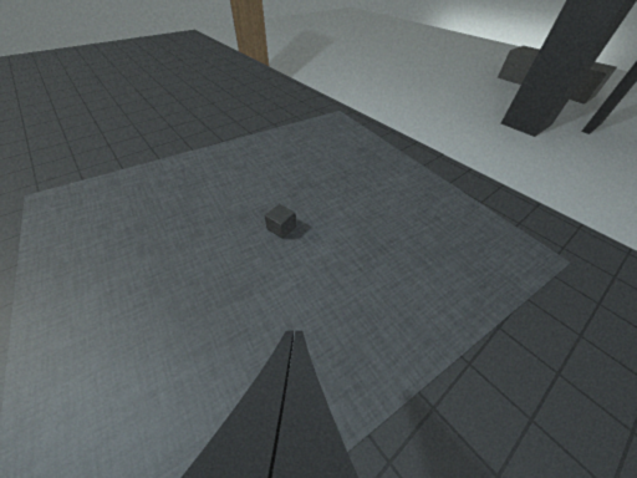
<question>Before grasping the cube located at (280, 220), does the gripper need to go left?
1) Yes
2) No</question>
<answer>1) Yes</answer>
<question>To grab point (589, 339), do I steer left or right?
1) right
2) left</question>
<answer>1) right</answer>
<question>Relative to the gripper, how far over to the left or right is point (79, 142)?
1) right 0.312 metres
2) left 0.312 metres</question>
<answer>2) left 0.312 metres</answer>
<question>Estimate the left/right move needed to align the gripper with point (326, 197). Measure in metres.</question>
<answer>right 0.018 metres</answer>
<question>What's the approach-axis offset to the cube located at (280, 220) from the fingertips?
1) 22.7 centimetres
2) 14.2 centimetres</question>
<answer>2) 14.2 centimetres</answer>
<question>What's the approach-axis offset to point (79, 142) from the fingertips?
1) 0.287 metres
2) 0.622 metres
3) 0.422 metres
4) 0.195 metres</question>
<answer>1) 0.287 metres</answer>
